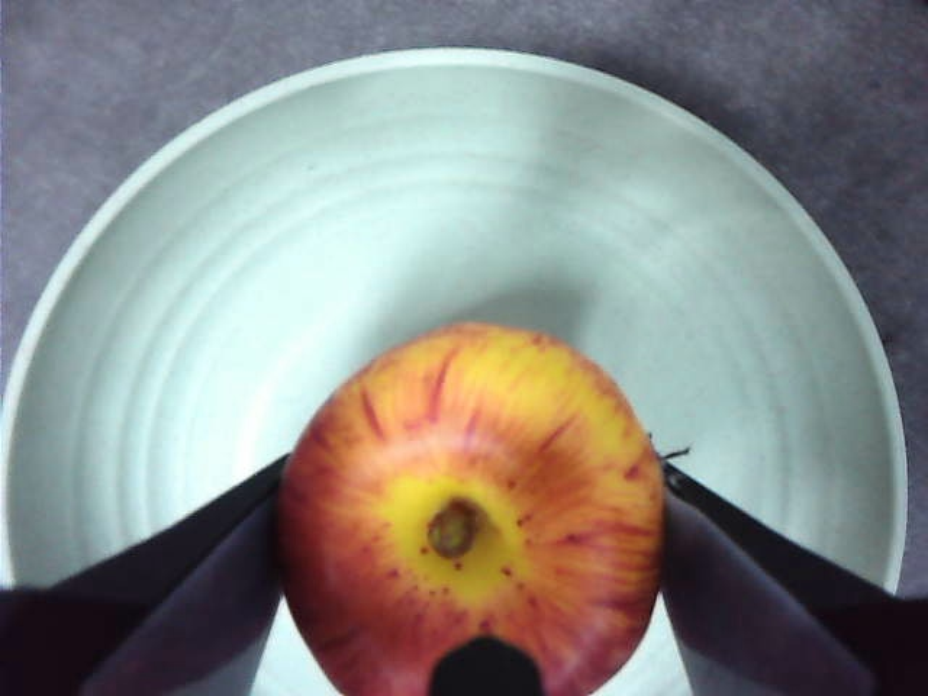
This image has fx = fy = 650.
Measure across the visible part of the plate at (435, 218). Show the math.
Physical size ~ 18.5 cm
Edges: (32, 317), (871, 320)
Size in pixels = sqrt((871 - 32)**2 + (320 - 317)**2) = 839 px
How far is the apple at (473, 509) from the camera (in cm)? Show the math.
Physical size ~ 6.3 cm
Edges: (279, 509), (661, 509)
Size in pixels = 661 - 279 = 382 px
Depth = focal length * physical size / size in pixels = 650 * 6.3 / 382 = 10.7 cm
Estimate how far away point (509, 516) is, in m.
0.10
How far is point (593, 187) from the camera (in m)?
0.16
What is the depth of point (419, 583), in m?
0.10
